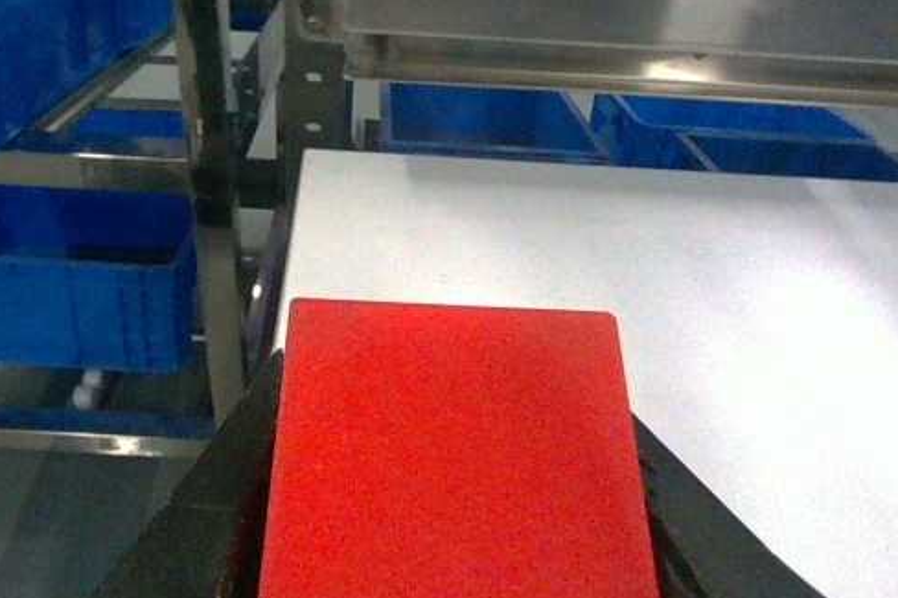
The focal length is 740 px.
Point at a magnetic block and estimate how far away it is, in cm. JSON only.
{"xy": [455, 473], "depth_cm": 6.9}
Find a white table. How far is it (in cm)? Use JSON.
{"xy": [639, 254], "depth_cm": 47.3}
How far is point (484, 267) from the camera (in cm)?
45.6
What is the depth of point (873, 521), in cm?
33.0
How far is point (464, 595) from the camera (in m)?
0.064
